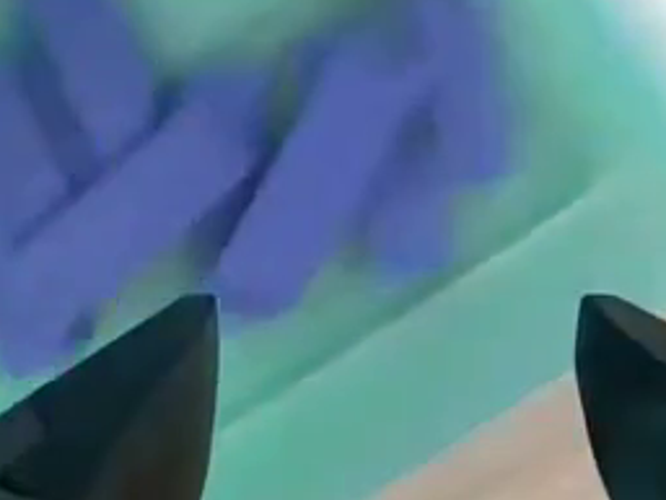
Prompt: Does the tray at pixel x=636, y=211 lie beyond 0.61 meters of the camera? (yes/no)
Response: No

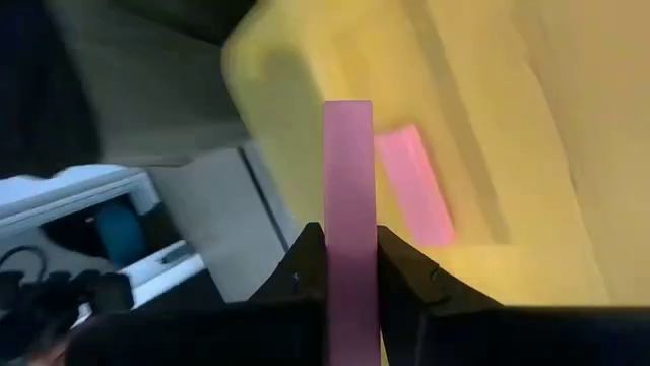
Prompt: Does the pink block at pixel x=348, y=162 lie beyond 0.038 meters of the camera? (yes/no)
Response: Yes

